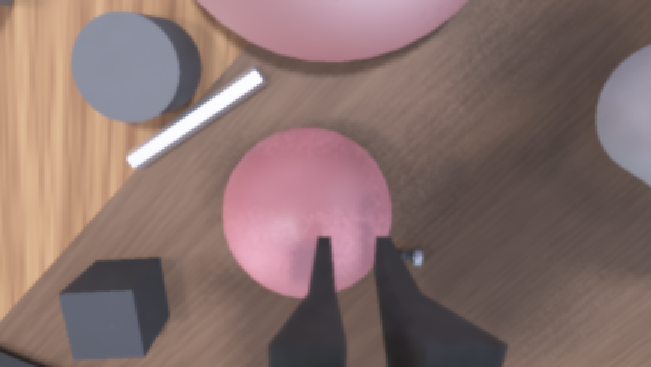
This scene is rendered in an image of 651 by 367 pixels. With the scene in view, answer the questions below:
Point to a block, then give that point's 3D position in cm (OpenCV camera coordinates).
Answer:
(115, 309), at (-7.7, 4.6, 17.5)

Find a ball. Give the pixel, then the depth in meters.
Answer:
[302,206], 0.134 meters

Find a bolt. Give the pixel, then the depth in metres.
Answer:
[414, 256], 0.190 metres

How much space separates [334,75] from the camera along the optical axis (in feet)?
0.579

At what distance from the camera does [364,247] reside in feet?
0.465

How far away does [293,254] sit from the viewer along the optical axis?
0.136 m

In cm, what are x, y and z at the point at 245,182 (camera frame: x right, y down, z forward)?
(-2.4, 0.0, 14.2)

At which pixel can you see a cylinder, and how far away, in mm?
[134,65], 152 mm

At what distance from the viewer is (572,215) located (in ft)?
0.622

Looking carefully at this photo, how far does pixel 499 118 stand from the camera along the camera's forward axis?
0.179 metres

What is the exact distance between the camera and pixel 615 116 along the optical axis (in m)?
0.163

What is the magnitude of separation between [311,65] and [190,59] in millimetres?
44

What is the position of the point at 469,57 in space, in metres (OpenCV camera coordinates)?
(0.053, -0.046, 0.173)

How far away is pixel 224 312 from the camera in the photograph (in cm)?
20.6

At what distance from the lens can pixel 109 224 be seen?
19.6 centimetres
